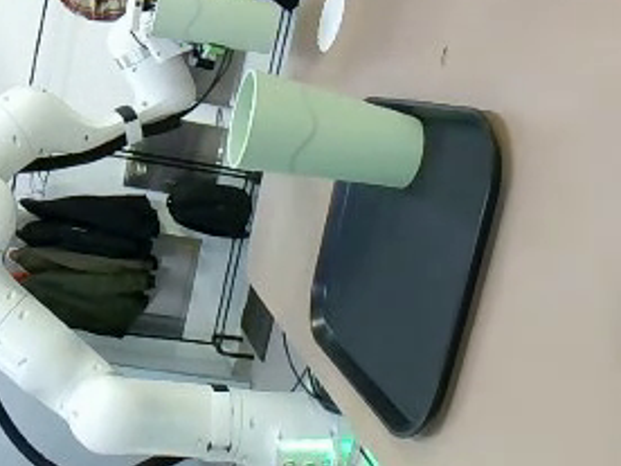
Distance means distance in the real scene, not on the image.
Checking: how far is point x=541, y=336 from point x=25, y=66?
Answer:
Approx. 13.8 feet
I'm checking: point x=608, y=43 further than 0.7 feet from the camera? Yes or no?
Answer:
Yes
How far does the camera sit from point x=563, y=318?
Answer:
Approx. 1.6 feet
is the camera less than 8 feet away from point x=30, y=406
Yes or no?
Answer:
No
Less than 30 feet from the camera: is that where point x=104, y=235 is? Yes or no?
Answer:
Yes
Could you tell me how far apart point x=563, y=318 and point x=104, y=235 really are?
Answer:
Approx. 13.3 feet
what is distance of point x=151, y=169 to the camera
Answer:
Approx. 15.2 feet
